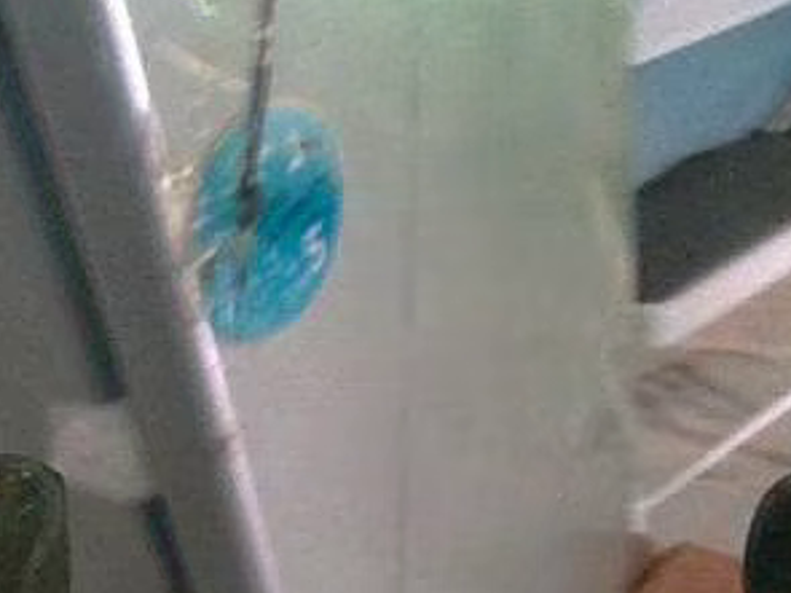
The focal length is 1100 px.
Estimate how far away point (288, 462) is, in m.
0.373
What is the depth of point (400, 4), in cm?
38.5
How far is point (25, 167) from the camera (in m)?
0.279
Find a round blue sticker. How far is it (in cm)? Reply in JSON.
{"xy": [264, 269], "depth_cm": 33.6}
